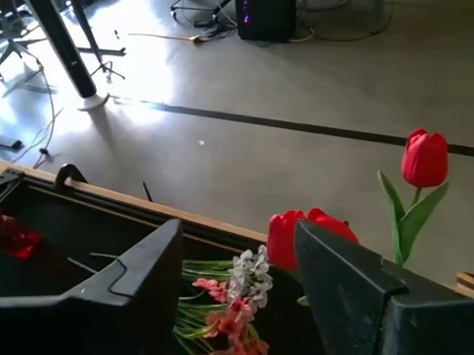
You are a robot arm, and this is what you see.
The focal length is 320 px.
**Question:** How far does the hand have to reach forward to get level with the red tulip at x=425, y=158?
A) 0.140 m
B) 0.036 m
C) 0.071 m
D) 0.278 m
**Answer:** A

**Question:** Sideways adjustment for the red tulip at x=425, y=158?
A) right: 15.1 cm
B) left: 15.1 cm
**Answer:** A

